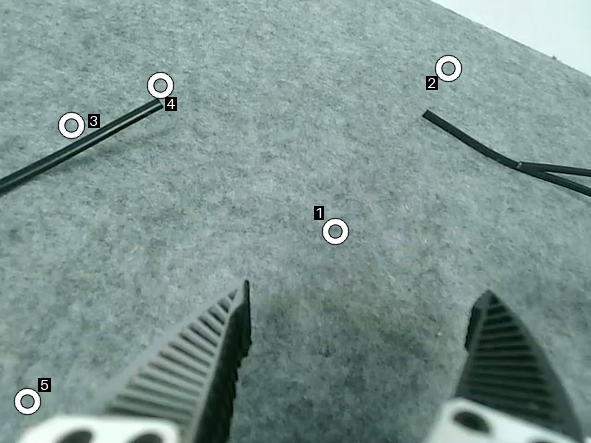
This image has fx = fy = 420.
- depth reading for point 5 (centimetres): 12.4
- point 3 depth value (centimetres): 16.4
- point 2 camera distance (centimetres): 25.2
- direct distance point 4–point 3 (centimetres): 4.1
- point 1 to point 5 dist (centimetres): 12.1
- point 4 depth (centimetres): 18.3
